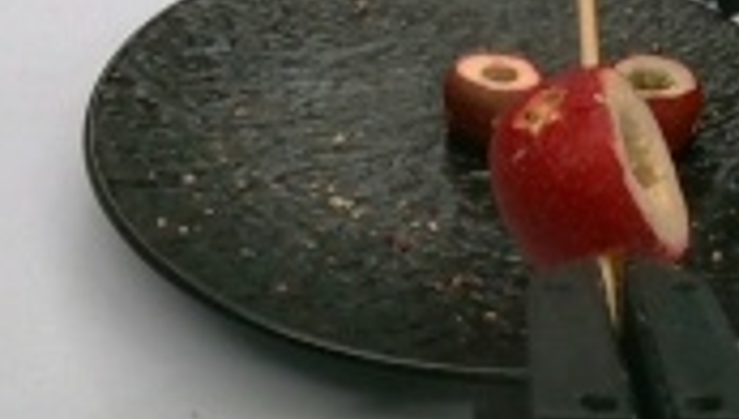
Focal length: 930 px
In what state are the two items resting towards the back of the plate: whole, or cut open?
They are cut open, with their pale, hollowed interiors visible.
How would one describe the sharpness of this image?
Low resolution and somewhat blurry.
I'm wondering how far pixel (262, 412) is from the black plate located at (254, 138). (Unit: cm) Tell me briefly.
Around 8.7 cm.
Pick the farther one: pixel (190, 211) or pixel (258, 66). Tell me briefly.
pixel (258, 66)
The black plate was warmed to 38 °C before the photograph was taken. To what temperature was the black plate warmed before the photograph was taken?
The black plate was warmed to 38 °C.
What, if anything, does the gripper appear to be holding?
The gripper appears to be holding a thin wooden stick with a cut, red, fruit-like piece on it.
